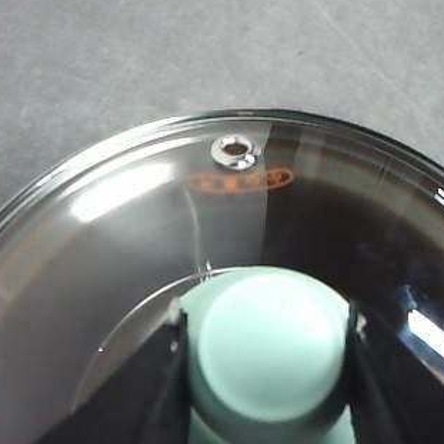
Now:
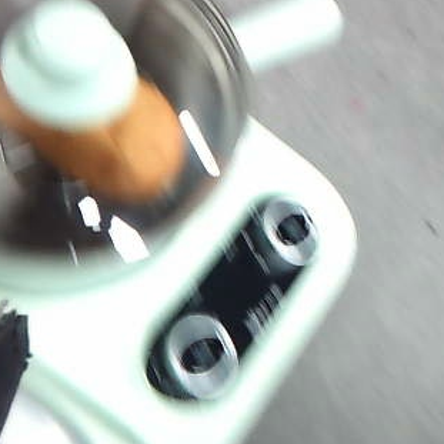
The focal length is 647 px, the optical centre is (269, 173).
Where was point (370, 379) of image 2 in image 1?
out of view
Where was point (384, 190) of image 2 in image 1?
out of view
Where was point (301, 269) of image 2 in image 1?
out of view
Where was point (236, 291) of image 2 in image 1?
out of view
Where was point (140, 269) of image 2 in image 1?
out of view
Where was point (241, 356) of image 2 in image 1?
out of view
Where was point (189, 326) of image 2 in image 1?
out of view
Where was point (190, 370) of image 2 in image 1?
out of view
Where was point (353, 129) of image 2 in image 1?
out of view
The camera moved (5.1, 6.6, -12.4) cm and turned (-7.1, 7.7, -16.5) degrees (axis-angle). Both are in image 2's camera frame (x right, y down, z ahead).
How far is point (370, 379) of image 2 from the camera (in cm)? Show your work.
Match in image 1: out of view, so can't triangulate
Depth by eye ~ 42.5 cm
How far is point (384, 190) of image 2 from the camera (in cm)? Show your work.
Match in image 1: out of view, so can't triangulate
Depth by eye ~ 47.6 cm
